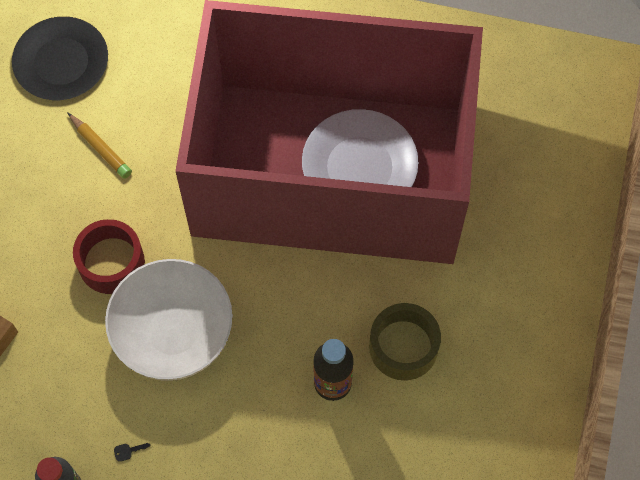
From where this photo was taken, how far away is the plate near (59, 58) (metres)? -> 2.03 m.
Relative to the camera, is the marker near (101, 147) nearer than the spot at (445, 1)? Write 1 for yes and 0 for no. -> 1
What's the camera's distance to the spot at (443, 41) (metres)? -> 1.82 m.
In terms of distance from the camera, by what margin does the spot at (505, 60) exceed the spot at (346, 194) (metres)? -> 0.31 m.
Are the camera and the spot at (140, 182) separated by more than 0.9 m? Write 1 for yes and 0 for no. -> 1
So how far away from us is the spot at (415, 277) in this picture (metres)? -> 1.89 m.
